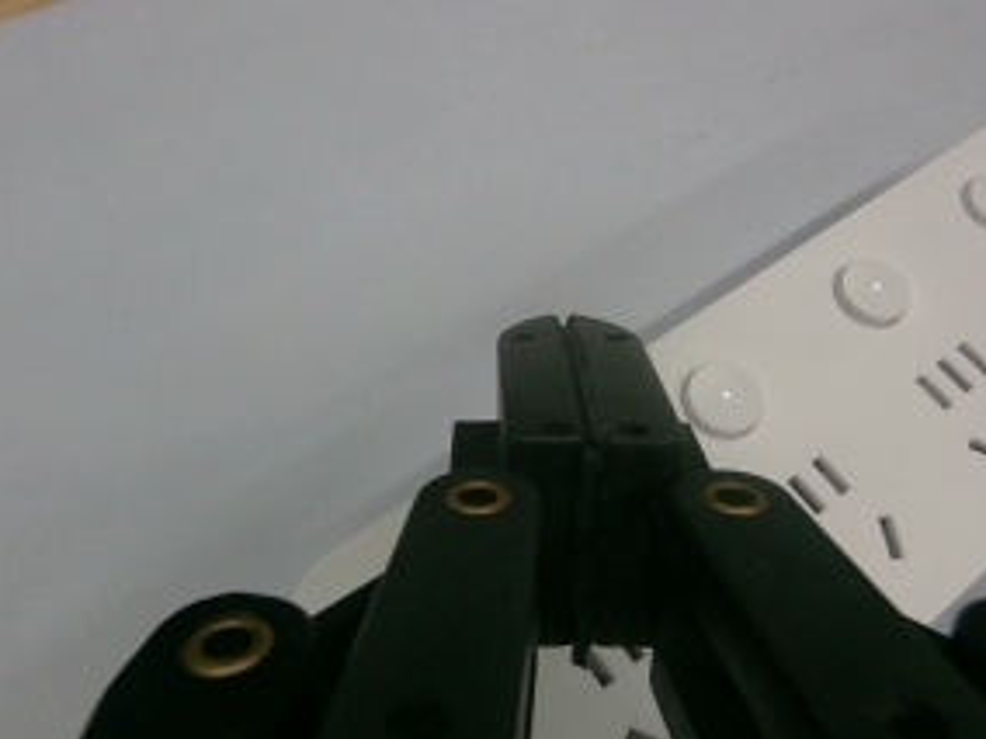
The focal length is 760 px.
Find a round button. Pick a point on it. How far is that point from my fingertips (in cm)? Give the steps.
Where the fingertips would meet: pixel (543, 384), depth ≈ 10.8 cm
Round button: pixel (723, 404), depth ≈ 13.6 cm
Forward = object depth - fingertip depth = 13.6 - 10.8 = 2.8 cm
Right of the fingertips ≈ 3.4 cm
Down from the fingertips ≈ 0.2 cm
Total distance = √(forward² + right² + down²) = √(2.8² + 3.4² + 0.2²) = 4.4 cm
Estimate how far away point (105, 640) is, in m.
0.142
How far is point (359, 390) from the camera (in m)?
0.168
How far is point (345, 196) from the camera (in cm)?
19.1
